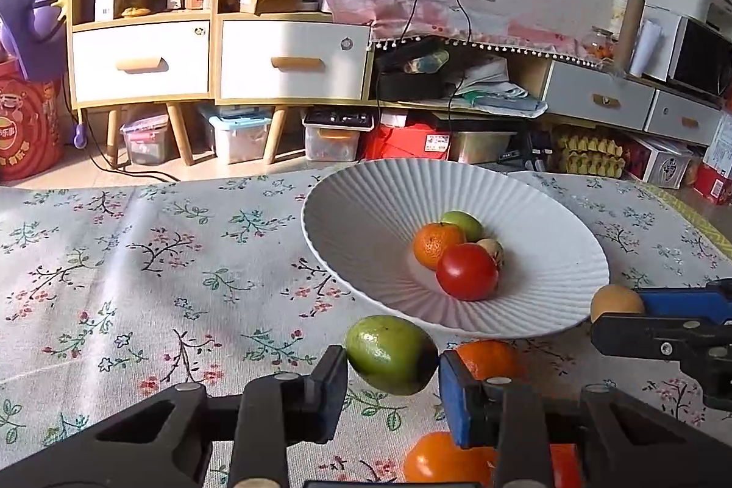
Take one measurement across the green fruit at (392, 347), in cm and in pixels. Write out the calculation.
Physical size ≈ 2.4 cm
Endpoints: (373, 387), (406, 320)
Size in pixels = sqrt((406 - 373)^2 + (387 - 320)^2) = 75 px
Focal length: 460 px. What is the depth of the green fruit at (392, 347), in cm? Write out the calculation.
Distance from the camera = focal length * physical size / size in pixels = 460 * 2.4 / 75 = 14.7 cm
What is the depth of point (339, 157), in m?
1.22
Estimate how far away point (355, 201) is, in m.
0.33
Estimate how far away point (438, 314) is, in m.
0.24
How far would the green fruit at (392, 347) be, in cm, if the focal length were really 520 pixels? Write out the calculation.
Distance from the camera = focal length * physical size / size in pixels = 520 * 2.4 / 75 = 16.6 cm
